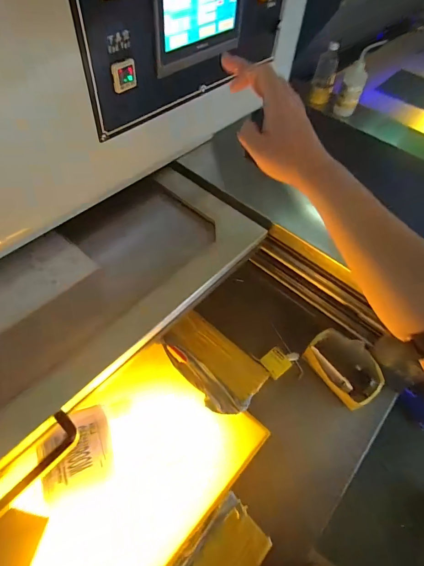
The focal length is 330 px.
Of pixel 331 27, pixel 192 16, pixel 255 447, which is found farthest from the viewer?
pixel 331 27

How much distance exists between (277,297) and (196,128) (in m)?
0.534

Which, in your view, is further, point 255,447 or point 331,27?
point 331,27

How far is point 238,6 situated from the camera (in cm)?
53.3

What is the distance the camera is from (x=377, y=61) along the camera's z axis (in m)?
1.667

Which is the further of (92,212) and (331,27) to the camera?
(331,27)

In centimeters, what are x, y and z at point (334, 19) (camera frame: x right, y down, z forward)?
(39.7, -85.5, 108.6)

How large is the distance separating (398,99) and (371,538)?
1.908 metres

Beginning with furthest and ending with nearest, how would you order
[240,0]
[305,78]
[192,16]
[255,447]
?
[305,78], [255,447], [240,0], [192,16]

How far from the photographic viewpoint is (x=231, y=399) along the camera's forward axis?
896 millimetres

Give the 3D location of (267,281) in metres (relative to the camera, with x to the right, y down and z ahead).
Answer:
(0.168, -0.003, 1.011)

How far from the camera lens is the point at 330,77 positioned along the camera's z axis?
119.5 centimetres

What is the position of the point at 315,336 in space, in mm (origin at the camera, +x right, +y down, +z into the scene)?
(301, 156, 977)

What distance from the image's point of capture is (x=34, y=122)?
590mm

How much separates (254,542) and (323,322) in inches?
21.80

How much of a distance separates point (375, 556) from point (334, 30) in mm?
1529

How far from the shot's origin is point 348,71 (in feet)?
3.810

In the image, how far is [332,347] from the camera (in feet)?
3.127

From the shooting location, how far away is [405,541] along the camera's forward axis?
792 mm

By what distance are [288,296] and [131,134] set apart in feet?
2.008

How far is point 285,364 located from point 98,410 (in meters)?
0.510

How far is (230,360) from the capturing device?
0.942 metres
